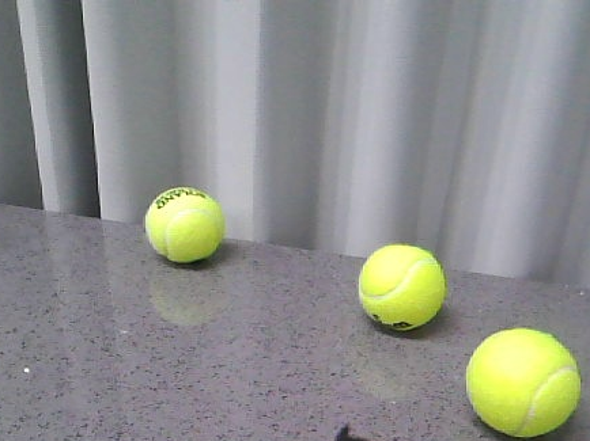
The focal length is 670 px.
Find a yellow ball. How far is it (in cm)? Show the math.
Position in the image: (522, 373)
Opposite edges: (466, 383), (579, 383)
Span in the image = 579 - 466 = 113 px
Physical span ≈ 6.5 cm
Distance = focal length × physical span / span in the image = 670 × 6.5 / 113 = 38.5 cm
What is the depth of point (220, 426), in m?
0.409
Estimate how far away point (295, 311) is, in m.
0.546
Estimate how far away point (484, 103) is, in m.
0.597
